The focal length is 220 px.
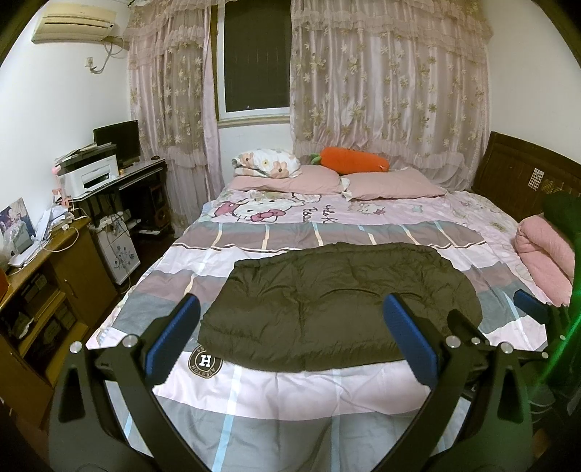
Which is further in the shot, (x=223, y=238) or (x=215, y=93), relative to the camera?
(x=215, y=93)

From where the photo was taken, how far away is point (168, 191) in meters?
1.693

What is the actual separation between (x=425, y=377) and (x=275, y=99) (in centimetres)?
173.9

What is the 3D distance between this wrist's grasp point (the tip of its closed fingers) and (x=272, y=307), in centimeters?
27.8

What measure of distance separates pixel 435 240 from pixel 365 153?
0.877m

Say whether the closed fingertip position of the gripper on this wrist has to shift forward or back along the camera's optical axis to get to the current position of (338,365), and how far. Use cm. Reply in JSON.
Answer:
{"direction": "forward", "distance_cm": 23.2}

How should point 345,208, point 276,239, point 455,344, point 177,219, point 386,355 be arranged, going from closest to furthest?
point 455,344 < point 386,355 < point 276,239 < point 345,208 < point 177,219

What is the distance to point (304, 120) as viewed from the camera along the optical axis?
1.384m

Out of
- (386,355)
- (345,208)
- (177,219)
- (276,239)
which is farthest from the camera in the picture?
(177,219)

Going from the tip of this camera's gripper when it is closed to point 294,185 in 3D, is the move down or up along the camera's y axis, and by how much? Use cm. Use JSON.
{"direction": "up", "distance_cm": 29.7}

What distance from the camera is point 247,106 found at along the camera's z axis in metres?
1.499

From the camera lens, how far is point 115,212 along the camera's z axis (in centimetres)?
118.9

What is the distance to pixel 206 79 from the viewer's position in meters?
1.278

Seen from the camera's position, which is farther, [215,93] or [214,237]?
[215,93]

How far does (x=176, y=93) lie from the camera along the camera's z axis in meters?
1.240

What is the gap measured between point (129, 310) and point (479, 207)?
6.110 feet

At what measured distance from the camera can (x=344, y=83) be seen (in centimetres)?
123.8

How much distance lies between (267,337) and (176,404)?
0.231 metres

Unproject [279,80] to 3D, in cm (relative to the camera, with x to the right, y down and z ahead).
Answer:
(-8.6, -111.2, 137.1)

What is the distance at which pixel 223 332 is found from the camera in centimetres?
35.5

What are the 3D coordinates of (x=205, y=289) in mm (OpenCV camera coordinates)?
(-237, 161, 577)

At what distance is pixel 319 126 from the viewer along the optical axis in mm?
1406

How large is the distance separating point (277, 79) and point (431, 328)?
1.746 meters

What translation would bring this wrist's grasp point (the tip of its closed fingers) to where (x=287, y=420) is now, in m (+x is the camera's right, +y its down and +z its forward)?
(-0.005, 0.298, 0.156)

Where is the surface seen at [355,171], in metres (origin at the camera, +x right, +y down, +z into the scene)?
(0.428, -0.392, 1.392)

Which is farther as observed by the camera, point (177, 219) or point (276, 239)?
point (177, 219)

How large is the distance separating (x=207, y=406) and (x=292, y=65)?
67.24 inches
